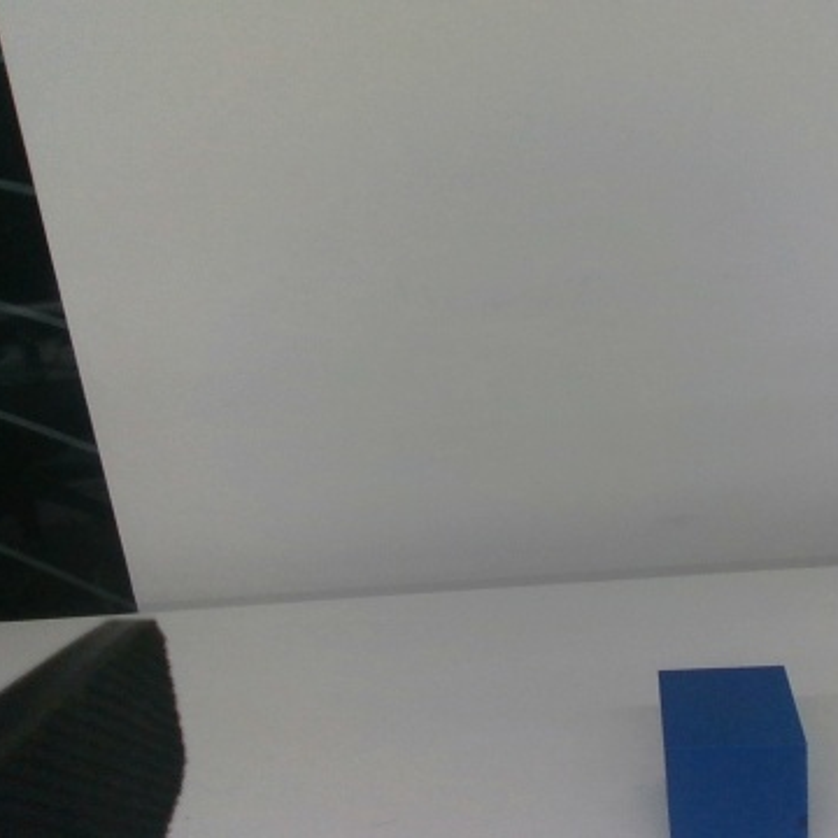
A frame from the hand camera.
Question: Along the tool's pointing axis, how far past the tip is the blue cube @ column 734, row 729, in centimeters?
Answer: 20.8 cm

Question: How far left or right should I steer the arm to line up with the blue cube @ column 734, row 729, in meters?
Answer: right: 0.063 m

